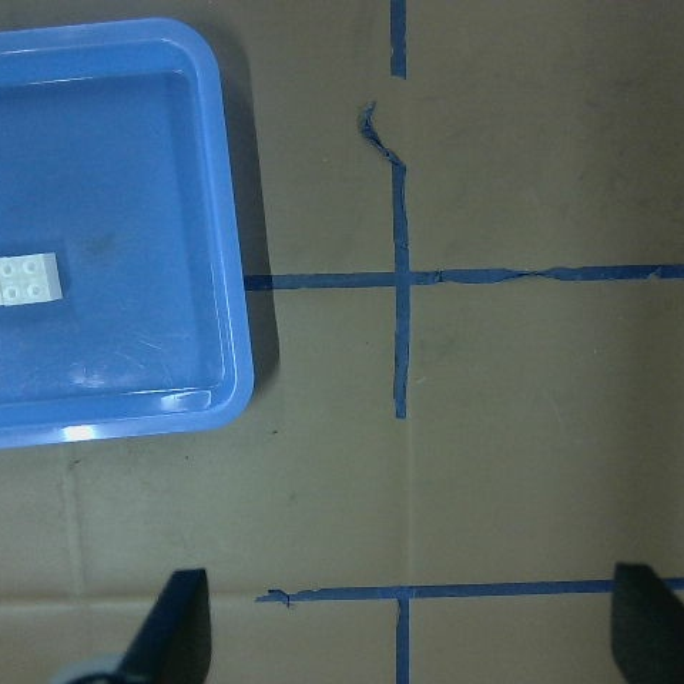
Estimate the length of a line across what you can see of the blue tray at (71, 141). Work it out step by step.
Physical size: about 26.6 cm
Opposite edges: (41, 28), (78, 439)
Size in pixels = sqrt((78 - 41)^2 + (439 - 28)^2) = 413 px
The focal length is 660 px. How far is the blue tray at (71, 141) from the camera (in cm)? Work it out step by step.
Depth = focal length * physical size / size in pixels = 660 * 26.6 / 413 = 42.5 cm
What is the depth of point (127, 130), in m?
0.447
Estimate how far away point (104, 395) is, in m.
0.477
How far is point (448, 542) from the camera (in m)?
0.500
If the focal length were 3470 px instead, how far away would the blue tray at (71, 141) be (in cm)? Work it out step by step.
Depth = focal length * physical size / size in pixels = 3470 * 26.6 / 413 = 223.5 cm
